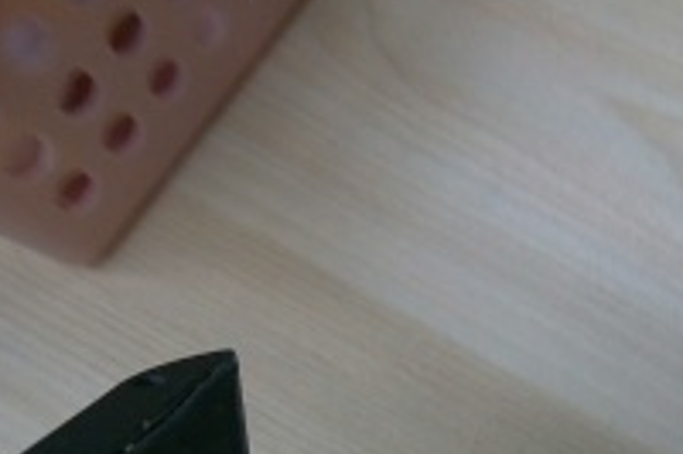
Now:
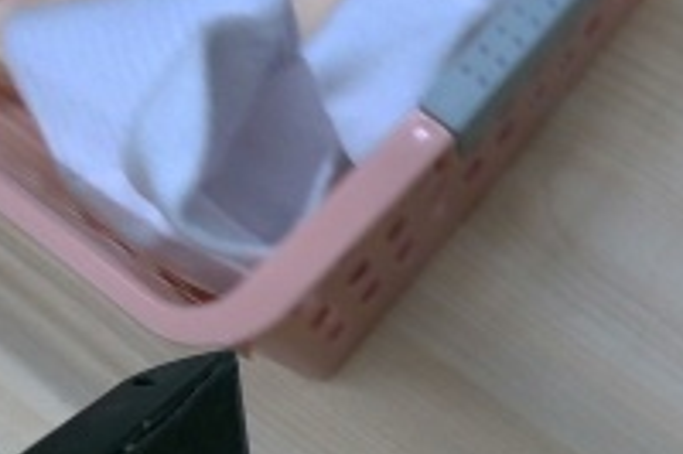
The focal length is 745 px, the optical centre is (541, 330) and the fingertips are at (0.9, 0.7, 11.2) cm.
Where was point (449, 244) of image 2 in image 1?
[247, 86]
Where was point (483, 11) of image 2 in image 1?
out of view
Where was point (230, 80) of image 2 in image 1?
out of view
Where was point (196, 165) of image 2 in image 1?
out of view
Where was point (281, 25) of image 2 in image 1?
out of view
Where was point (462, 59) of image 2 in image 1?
out of view
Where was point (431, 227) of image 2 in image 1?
[213, 56]
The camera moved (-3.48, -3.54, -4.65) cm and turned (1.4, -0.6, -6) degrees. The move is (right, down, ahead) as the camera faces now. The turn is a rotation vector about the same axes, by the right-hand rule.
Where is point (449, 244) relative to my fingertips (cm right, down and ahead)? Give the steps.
Match in image 1: (247, 86)
Lens distortion: small
Corrected for the turn = (247, 86) rotated by (-1.4, 0.6, 6) degrees = (284, 78)
Parallax in y = 78 - 244 = -166 px
Pixels from centre = 78 - 330 = -252 px
Depth = (focal length * move down - pixels from centre * move ahead) / parallax = (745 * (-3.54) - (-252) * (-4.65)) / (-166) = (-2637.3 - 1171.8) / (-166) = -3809.1 / (-166) = 22.9 cm
Right of the camera = (x - centre x) * depth / focal length = (449 - 541) * 22.9 / 745 = -2.8 cm
Down from the camera = (y - centre y) * depth / focal length = (244 - 330) * 22.9 / 745 = -2.6 cm
Offset = (right, down, depth) - fingertips = (-2.8, -2.6, 22.9) - (0.9, 0.7, 11.2) = (-3.7, -3.3, 11.7) cm
Between the fingers? no
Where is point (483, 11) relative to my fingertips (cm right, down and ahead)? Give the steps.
Match in image 1: out of view, so can't triangulate
Estimated depth: about 16.7 cm
Right of the camera = (x - centre x) * depth / focal length = (483 - 541) * 16.7 / 745 = -1.3 cm
Down from the camera = (y - centre y) * depth / focal length = (11 - 330) * 16.7 / 745 = -7.2 cm
Offset = (right, down, depth) - fingertips = (-1.3, -7.2, 16.7) - (0.9, 0.7, 11.2) = (-2.2, -7.9, 5.5) cm
Between the fingers? no
